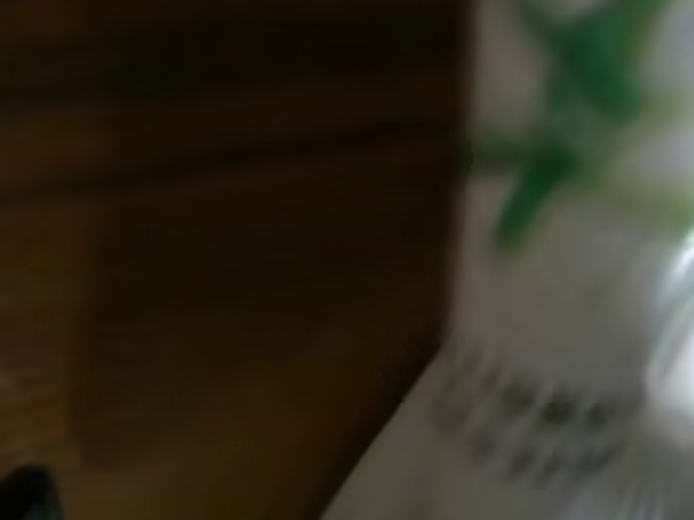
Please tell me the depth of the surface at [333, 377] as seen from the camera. About 11.3 cm.
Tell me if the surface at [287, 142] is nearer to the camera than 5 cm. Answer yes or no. No.
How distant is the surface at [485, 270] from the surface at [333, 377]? About 2.3 cm.
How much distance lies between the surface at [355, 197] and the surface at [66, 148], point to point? About 3.2 cm.
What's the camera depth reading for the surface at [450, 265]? About 11.1 cm.
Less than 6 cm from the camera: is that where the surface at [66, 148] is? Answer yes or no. No.
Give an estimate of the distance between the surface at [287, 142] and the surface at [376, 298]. About 2.5 cm.
